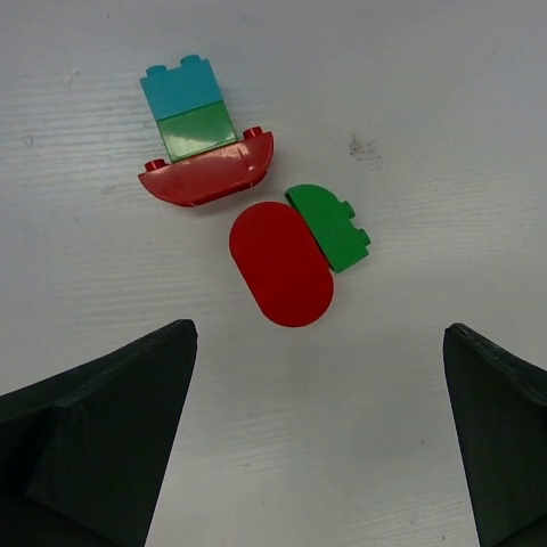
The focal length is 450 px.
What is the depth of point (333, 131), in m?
0.241
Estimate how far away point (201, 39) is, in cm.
22.4
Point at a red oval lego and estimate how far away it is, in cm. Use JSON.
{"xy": [280, 261], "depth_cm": 21.2}
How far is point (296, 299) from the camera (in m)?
0.216
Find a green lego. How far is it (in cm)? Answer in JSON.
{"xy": [343, 242], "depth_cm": 21.8}
